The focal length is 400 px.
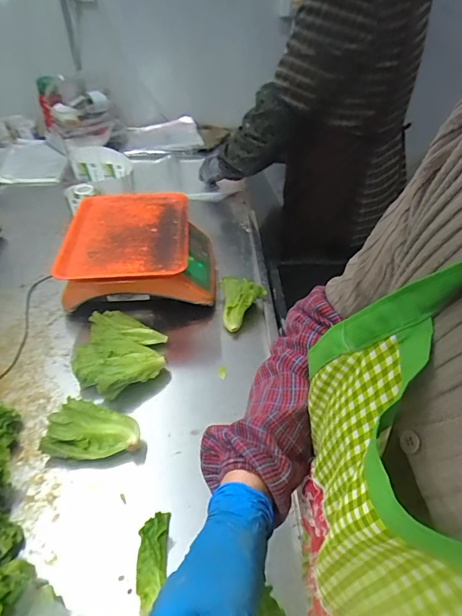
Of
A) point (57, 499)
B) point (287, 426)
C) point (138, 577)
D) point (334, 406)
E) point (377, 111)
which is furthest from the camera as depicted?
point (377, 111)

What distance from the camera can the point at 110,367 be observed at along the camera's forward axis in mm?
655

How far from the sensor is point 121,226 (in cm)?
86.2

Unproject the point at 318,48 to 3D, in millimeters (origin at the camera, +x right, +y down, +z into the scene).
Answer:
(174, -515, 802)

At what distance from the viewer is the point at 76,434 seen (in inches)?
22.62

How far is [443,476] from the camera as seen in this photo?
196 millimetres

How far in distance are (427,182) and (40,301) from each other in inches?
30.87

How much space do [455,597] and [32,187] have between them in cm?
138.9

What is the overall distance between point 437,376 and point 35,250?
97.0 centimetres

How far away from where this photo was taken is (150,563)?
476mm

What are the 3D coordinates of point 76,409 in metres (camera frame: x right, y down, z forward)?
(-0.225, 0.148, 0.588)

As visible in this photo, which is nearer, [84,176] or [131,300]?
[131,300]

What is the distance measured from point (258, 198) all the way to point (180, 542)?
4.271ft

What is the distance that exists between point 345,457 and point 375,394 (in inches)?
1.88

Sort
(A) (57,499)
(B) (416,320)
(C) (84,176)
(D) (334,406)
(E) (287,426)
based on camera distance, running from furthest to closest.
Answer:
1. (C) (84,176)
2. (A) (57,499)
3. (E) (287,426)
4. (D) (334,406)
5. (B) (416,320)

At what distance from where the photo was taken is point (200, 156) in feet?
4.796

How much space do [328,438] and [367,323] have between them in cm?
9.5

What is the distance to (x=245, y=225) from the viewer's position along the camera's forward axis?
1.068m

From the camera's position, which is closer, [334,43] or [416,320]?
[416,320]

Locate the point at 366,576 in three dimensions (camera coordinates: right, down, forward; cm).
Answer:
(7.5, 14.8, 22.2)

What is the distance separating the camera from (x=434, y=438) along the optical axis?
0.681 feet

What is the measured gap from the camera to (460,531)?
182 mm

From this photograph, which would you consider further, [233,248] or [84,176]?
[84,176]
